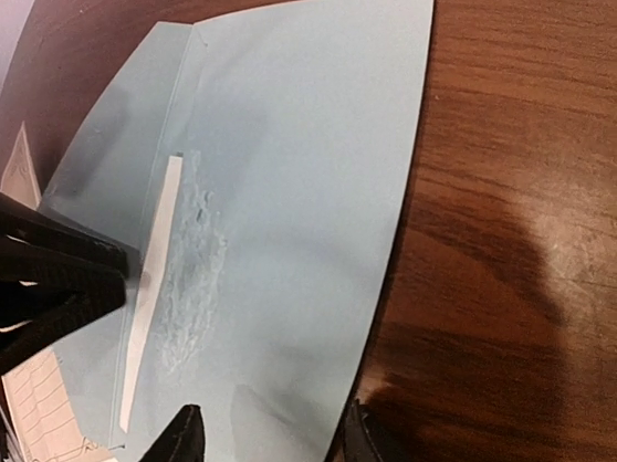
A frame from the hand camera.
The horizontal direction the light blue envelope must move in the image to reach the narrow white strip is left.
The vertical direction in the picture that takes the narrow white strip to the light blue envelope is up.
